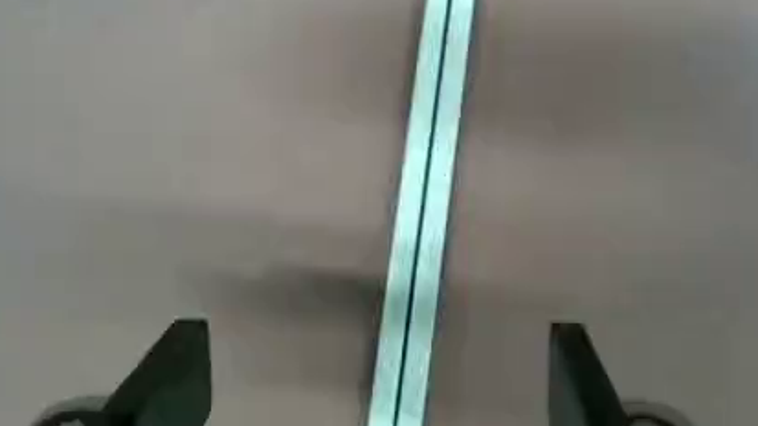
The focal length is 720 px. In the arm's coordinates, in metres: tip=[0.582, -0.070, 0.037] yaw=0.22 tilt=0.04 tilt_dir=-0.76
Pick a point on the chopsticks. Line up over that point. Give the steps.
Chopsticks: pixel (434, 160)
Going straight down, the gripper lands at: (388, 279)
Gap right in the picture ≈ 0.012 m
Gap up in the picture ≈ 0.032 m
Picture right, in the arm's axes = (cos(yaw), sin(yaw)) = (cos(0.22), sin(0.22)) = (0.976, 0.218)
Picture up, in the arm's axes = (-sin(yaw), cos(yaw)) = (-0.218, 0.976)
Move = gap right * picture right + gap up * picture up = 0.012 * (0.976, 0.218) + 0.032 * (-0.218, 0.976) = (0.005, 0.034) m
New position = tip + move = (0.582, -0.070) + (0.005, 0.034) = (0.587, -0.036) m
Length of the move = sqrt(0.005^2 + 0.034^2) = 0.034 m
Lined up before the move (within 0.02 m)? 0.034 >= 0.02, so no
